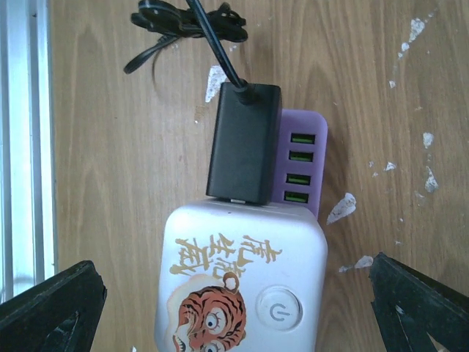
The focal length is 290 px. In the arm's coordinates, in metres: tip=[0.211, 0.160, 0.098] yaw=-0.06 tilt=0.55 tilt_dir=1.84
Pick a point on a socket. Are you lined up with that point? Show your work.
Socket: pixel (242, 279)
Where the gripper would land: (237, 275)
Offset right in the picture ~ 0.001 m
Offset up in the picture ~ -0.001 m
Picture right, in the arm's axes = (cos(yaw), sin(yaw)) = (cos(-0.06), sin(-0.06)) = (0.998, -0.060)
Picture up, in the arm's axes = (-sin(yaw), cos(yaw)) = (0.060, 0.998)
Move = offset right * picture right + offset up * picture up = 0.001 * (0.998, -0.060) + (-0.001) * (0.060, 0.998) = (0.001, -0.001) m
New position = tip + move = (0.211, 0.160) + (0.001, -0.001) = (0.212, 0.159) m
Length of the move = sqrt(0.001**2 + (-0.001)**2) = 0.001 m
Lined up (within 0.02 m)? 0.001 < 0.02, so yes
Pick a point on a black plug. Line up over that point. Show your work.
Black plug: pixel (243, 143)
Where the gripper would land: (237, 275)
Offset right in the picture ~ -0.001 m
Offset up in the picture ~ 0.048 m
Picture right, in the arm's axes = (cos(yaw), sin(yaw)) = (cos(-0.06), sin(-0.06)) = (0.998, -0.060)
Picture up, in the arm's axes = (-sin(yaw), cos(yaw)) = (0.060, 0.998)
Move = offset right * picture right + offset up * picture up = -0.001 * (0.998, -0.060) + 0.048 * (0.060, 0.998) = (0.002, 0.048) m
New position = tip + move = (0.211, 0.160) + (0.002, 0.048) = (0.213, 0.208) m
Length of the move = sqrt(0.002**2 + 0.048**2) = 0.048 m
Lined up before the move (within 0.02 m)? 0.048 >= 0.02, so no
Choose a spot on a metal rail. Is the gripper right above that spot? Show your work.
Metal rail: pixel (22, 147)
Where the gripper would land: (237, 275)
Offset right in the picture ~ -0.194 m
Offset up in the picture ~ 0.066 m
Picture right, in the arm's axes = (cos(yaw), sin(yaw)) = (cos(-0.06), sin(-0.06)) = (0.998, -0.060)
Picture up, in the arm's axes = (-sin(yaw), cos(yaw)) = (0.060, 0.998)
Move = offset right * picture right + offset up * picture up = -0.194 * (0.998, -0.060) + 0.066 * (0.060, 0.998) = (-0.190, 0.078) m
New position = tip + move = (0.211, 0.160) + (-0.190, 0.078) = (0.021, 0.238) m
Length of the move = sqrt((-0.190)**2 + 0.078**2) = 0.205 m
Lined up (within 0.02 m)? 0.205 >= 0.02, so no
